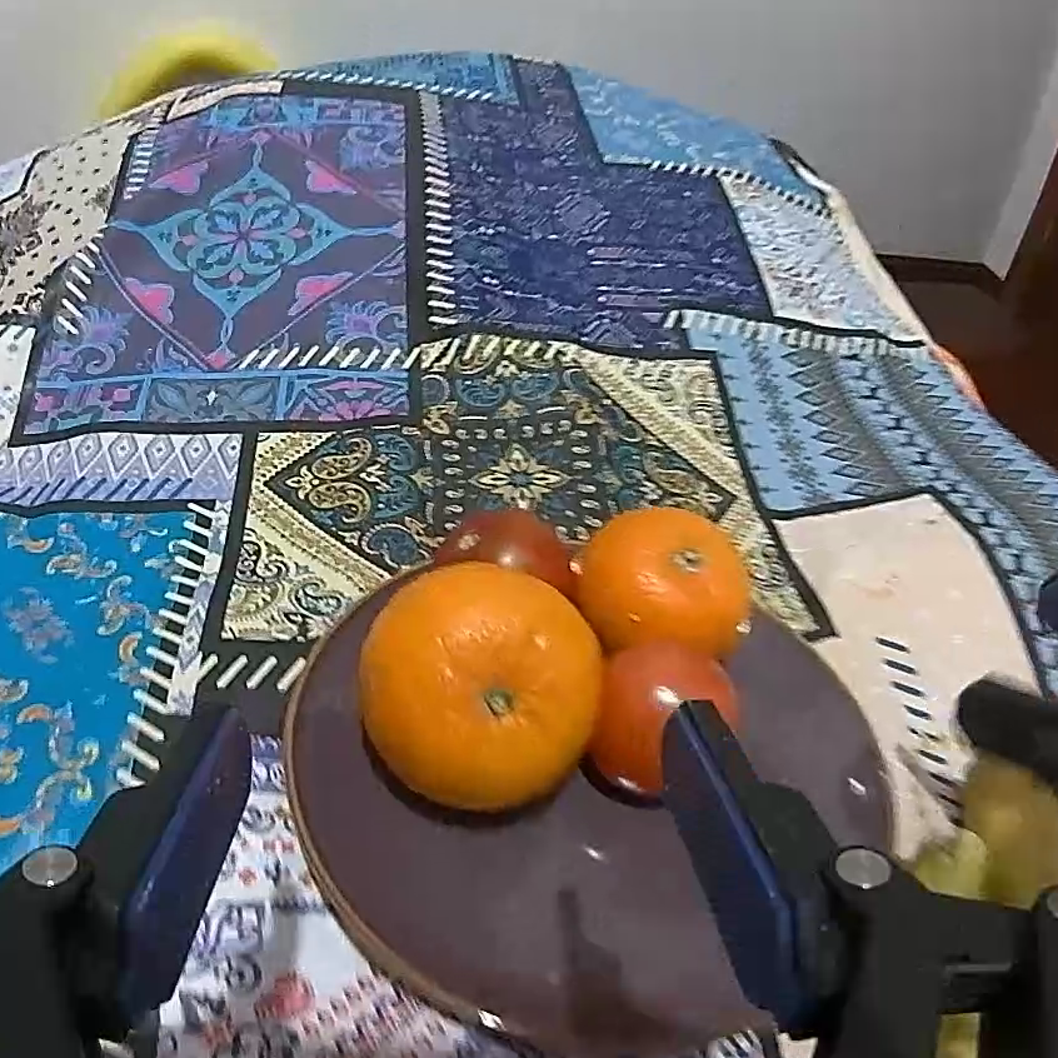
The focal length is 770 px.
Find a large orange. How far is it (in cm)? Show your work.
Pixel: (482, 672)
Opposite edges: (360, 653), (594, 721)
Size in the image = √((594 − 360)² + (721 − 653)²) = 244 px
Actual size ≈ 6.5 cm
Depth = focal length × actual size / size in the image = 770 × 6.5 / 244 = 20.5 cm
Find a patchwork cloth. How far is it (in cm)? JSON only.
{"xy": [210, 362], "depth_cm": 36.0}
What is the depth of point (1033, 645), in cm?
25.9
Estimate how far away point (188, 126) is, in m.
0.447
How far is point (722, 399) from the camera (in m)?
0.380
